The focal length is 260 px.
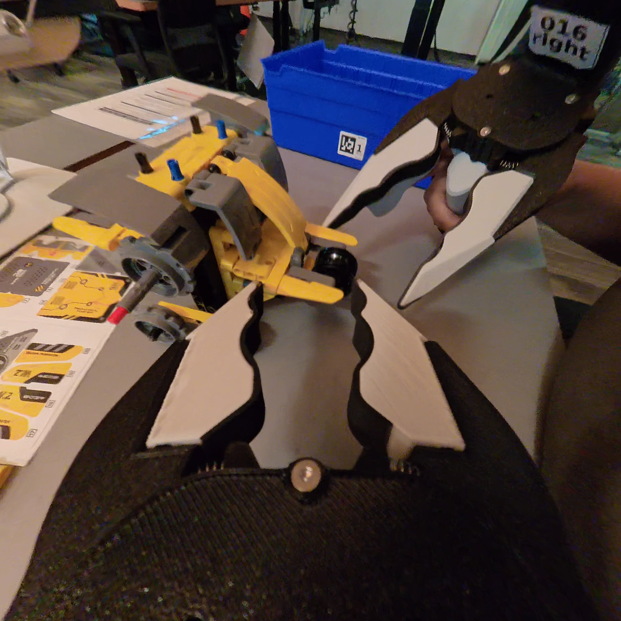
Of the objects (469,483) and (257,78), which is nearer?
(469,483)

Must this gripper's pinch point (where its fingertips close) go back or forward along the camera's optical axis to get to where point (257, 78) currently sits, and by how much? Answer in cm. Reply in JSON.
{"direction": "forward", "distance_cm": 240.7}

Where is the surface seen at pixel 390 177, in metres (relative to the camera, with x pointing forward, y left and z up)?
(0.182, -0.056, 0.093)

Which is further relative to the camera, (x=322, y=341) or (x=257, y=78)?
(x=257, y=78)

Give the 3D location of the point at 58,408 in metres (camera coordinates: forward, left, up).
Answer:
(0.170, 0.165, -0.064)

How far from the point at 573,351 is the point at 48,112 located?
11.070 feet

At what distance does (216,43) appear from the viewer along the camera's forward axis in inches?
66.91

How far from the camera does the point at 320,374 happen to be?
7.89 inches

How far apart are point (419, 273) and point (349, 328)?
8.3cm

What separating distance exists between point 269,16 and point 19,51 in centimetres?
535.2

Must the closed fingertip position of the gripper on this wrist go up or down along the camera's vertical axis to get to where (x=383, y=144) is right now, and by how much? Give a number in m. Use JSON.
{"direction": "up", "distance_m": 0.104}

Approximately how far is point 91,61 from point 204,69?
249.2 centimetres

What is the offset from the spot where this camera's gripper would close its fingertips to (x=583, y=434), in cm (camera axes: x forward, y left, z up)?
(0.2, -16.2, -8.8)

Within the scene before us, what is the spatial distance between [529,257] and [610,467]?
24.9cm

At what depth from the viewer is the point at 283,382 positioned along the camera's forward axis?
0.19 metres

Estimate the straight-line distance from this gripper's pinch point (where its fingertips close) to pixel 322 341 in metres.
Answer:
0.08

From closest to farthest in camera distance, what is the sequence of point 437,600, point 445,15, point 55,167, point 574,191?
1. point 437,600
2. point 574,191
3. point 55,167
4. point 445,15

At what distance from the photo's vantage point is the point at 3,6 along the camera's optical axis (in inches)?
7.46

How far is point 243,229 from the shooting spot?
0.13 m

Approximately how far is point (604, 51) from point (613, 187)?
0.14m

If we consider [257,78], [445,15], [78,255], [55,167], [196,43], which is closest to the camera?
[78,255]

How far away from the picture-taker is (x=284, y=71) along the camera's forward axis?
338 millimetres

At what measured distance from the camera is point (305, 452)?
0.17 metres

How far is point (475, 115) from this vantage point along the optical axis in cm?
16.3

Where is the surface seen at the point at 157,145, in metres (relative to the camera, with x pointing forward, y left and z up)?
(0.398, 0.234, 0.253)

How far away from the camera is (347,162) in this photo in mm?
400
